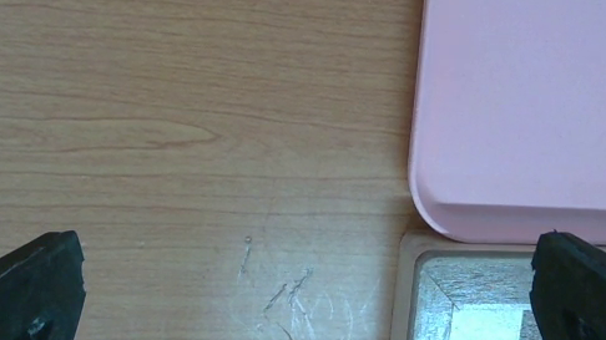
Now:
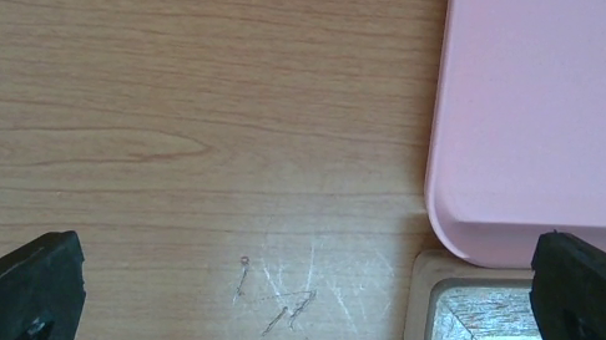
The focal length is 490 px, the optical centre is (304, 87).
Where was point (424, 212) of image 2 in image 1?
[408, 194]
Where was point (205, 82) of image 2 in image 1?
[214, 78]
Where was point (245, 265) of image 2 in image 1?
[248, 244]
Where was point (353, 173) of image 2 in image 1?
[344, 159]
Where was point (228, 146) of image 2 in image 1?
[234, 134]
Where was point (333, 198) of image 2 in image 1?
[327, 182]
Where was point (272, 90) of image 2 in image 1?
[273, 84]
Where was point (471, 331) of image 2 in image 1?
[452, 299]
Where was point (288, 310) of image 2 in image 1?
[287, 287]
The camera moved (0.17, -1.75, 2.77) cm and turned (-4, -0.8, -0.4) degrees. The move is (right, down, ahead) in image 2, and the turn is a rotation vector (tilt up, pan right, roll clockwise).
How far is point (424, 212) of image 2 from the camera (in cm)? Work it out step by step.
Same point in image 1: (408, 194)
Lens distortion: small
Without the rotation = (408, 194) rotated by (4, 0.8, 0.4) degrees = (413, 160)
Shift in y = 160 − 212 = -52 px
Pixels from centre = 160 − 87 = 73 px
Depth = (focal length × move down − pixels from centre × move ahead) / shift = (490 × (-1.75) − 73 × 2.77) / (-52) = (-857.5 − 202.21) / (-52) = -1059.71 / (-52) = 20.4 cm
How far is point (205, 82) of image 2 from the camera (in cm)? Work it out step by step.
Same point in image 1: (214, 78)
Lens distortion: small
Without the rotation = (214, 78) rotated by (4, 0.8, 0.4) degrees = (221, 43)
Shift in y = 43 − 82 = -39 px
Pixels from centre = 43 − 87 = -44 px
Depth = (focal length × move down − pixels from centre × move ahead) / shift = (490 × (-1.75) − (-44) × 2.77) / (-39) = (-857.5 − (-121.88)) / (-39) = -735.62 / (-39) = 18.9 cm
